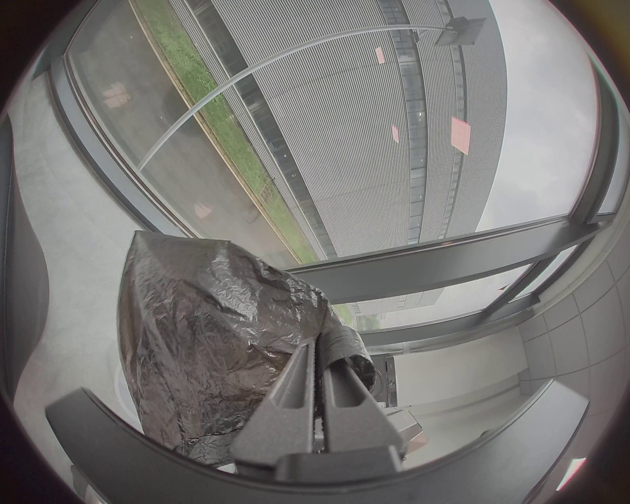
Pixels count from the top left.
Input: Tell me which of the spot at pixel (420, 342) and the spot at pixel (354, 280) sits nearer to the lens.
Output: the spot at pixel (354, 280)
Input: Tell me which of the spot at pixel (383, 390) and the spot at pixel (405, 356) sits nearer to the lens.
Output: the spot at pixel (383, 390)
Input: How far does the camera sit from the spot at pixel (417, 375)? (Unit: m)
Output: 1.56 m
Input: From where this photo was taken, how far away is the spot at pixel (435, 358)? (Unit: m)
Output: 1.61 m
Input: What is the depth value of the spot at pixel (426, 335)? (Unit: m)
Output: 1.60 m
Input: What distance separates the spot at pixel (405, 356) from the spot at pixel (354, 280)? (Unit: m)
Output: 1.85 m
